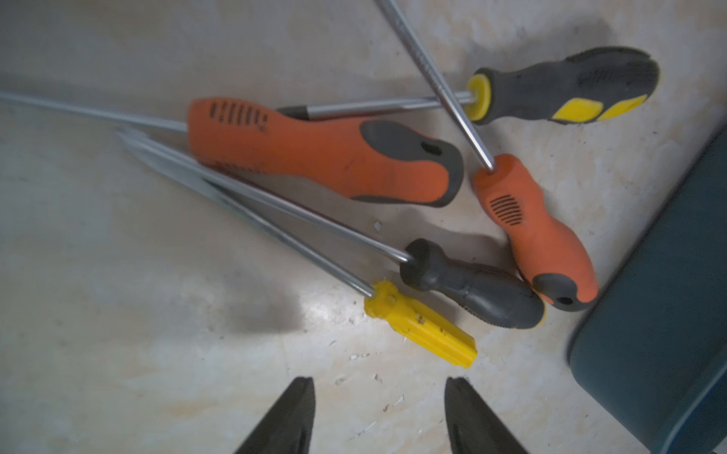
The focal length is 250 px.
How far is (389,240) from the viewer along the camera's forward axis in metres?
0.113

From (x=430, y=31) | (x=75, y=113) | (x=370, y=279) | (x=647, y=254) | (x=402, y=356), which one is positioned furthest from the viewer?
(x=647, y=254)

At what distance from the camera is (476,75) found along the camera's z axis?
9.4 cm

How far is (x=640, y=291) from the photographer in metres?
0.171

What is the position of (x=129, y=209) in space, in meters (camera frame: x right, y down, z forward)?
(-0.073, -0.008, 0.077)

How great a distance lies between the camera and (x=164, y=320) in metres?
0.091

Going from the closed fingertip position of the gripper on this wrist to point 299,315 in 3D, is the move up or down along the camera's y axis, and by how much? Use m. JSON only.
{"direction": "up", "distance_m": 0.020}

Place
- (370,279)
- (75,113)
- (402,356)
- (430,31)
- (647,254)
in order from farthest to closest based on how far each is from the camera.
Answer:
(647,254), (402,356), (370,279), (430,31), (75,113)

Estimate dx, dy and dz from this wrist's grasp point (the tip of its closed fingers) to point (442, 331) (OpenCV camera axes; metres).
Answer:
(0.033, -0.010, 0.024)

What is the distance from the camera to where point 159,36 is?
0.067 metres

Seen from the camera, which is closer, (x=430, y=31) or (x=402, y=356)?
(x=430, y=31)

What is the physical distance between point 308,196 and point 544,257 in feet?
0.353

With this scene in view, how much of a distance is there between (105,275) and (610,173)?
0.789ft

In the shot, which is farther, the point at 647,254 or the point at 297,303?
the point at 647,254

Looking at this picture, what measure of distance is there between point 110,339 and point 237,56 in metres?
0.097

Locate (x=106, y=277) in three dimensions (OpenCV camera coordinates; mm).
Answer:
(-84, 12, 81)

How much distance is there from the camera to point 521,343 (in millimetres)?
176

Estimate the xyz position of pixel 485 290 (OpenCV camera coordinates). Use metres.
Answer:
(0.051, 0.022, 0.114)

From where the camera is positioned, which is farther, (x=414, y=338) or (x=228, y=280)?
(x=414, y=338)

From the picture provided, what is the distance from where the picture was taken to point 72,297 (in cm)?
7.9

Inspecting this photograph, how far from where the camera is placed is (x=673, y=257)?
0.540ft

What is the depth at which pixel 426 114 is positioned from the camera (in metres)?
0.099

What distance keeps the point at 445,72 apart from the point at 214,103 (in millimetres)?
80

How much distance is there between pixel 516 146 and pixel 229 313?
0.142 meters

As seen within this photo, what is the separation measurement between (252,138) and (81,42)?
0.044 m

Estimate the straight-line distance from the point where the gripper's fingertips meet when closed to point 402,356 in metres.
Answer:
0.048

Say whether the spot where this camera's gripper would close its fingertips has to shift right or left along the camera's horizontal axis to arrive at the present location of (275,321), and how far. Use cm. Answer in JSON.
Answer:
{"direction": "left", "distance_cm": 4.0}
